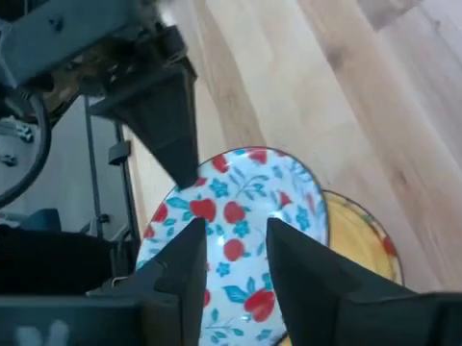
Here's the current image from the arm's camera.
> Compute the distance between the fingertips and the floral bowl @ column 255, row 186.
77 millimeters.
